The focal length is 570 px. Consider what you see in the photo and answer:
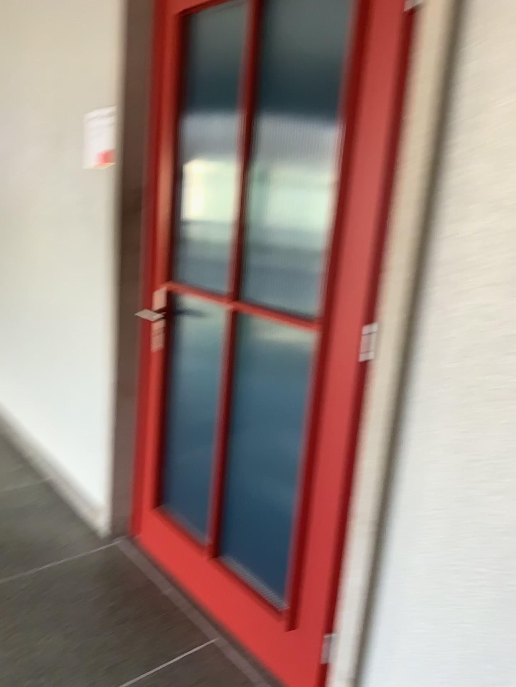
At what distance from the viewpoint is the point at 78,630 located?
1.87 metres

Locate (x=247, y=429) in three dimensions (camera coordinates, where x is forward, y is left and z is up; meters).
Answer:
(1.84, 0.04, -0.28)

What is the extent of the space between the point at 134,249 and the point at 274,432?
904 mm

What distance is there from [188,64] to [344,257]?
1031 millimetres

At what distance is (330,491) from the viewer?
1532mm

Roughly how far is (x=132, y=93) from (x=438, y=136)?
1.32 metres

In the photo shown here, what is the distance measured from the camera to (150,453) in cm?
224

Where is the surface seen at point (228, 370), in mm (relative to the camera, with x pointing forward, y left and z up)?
(1824, 97, -92)

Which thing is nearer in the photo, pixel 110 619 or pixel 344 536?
pixel 344 536

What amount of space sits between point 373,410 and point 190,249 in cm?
124

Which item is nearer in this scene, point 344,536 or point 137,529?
point 344,536

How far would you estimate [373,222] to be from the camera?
1.36 meters

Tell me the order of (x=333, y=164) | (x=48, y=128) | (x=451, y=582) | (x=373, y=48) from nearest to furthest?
(x=451, y=582) < (x=373, y=48) < (x=333, y=164) < (x=48, y=128)

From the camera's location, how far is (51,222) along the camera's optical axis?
274 cm

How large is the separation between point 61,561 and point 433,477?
1.60 meters

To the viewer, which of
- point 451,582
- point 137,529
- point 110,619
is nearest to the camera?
point 451,582

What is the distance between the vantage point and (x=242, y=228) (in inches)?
67.6

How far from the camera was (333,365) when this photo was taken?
1.48 m

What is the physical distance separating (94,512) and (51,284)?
1106 mm

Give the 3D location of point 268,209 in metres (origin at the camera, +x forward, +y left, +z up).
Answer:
(1.69, -0.03, 0.39)

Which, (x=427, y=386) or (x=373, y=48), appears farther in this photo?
(x=373, y=48)

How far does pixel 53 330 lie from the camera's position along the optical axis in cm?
282

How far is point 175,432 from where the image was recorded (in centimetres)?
244
